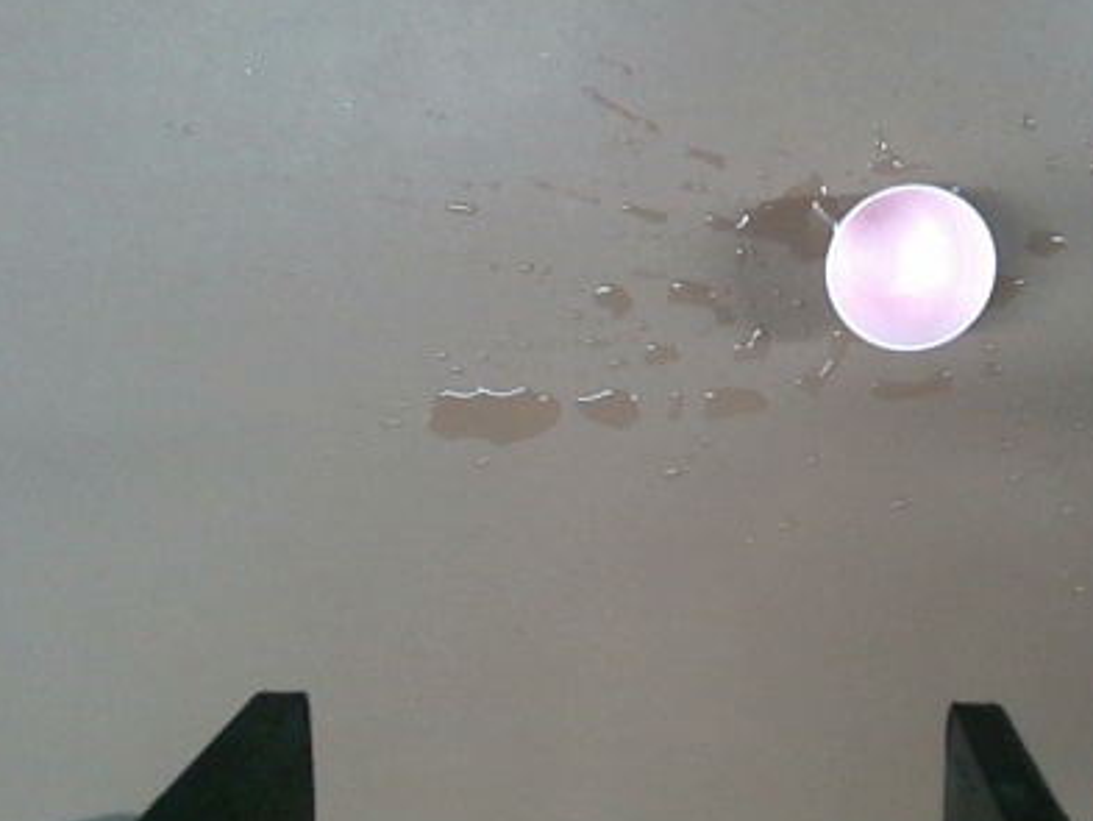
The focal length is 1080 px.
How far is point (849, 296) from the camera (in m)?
0.504
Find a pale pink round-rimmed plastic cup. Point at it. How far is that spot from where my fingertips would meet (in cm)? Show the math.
Where the fingertips would meet: at (630, 762), depth ≈ 16.4 cm
Pale pink round-rimmed plastic cup: at (916, 257), depth ≈ 52.8 cm
Forward = object depth - fingertip depth = 52.8 - 16.4 = 36.4 cm
Right of the fingertips ≈ 11.7 cm
Down from the fingertips ≈ -11.0 cm
Distance = √(forward² + right² + down²) = √(36.4² + 11.7² + (-11.0)²) = 39.8 cm
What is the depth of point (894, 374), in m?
0.589
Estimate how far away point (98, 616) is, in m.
0.642
